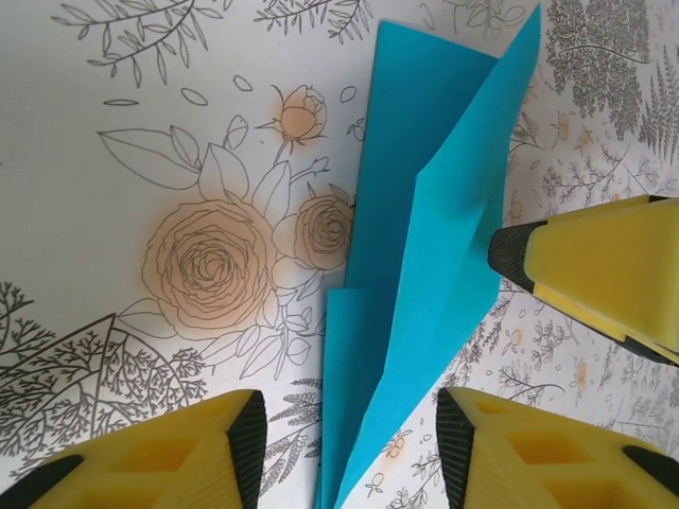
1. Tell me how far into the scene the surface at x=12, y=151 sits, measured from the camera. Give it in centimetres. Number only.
9.2
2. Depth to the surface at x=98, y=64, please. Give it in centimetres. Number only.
10.0
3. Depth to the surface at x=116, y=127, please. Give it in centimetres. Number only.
10.3
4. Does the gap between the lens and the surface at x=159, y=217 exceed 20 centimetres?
no
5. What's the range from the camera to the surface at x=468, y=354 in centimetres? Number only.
20.0
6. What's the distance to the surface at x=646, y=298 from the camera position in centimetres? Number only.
9.5
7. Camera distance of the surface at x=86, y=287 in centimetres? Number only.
10.2
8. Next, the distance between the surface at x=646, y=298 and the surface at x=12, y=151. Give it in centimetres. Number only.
14.9
